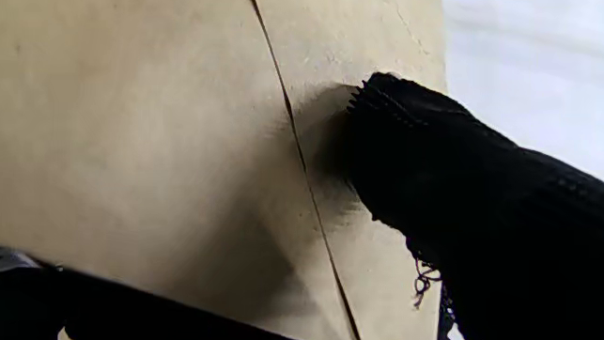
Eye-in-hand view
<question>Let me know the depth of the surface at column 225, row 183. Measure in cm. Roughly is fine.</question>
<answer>Around 10 centimetres.</answer>
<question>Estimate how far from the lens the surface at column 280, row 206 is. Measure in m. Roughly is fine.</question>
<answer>I'd estimate 0.10 metres.</answer>
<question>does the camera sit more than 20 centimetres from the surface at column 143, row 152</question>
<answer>no</answer>
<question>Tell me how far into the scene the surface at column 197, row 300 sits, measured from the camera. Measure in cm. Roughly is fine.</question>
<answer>9 centimetres or so.</answer>
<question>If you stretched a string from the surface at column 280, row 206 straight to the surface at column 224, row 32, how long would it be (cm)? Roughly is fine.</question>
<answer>It's about 4 centimetres.</answer>
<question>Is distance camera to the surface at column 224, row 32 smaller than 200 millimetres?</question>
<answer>yes</answer>
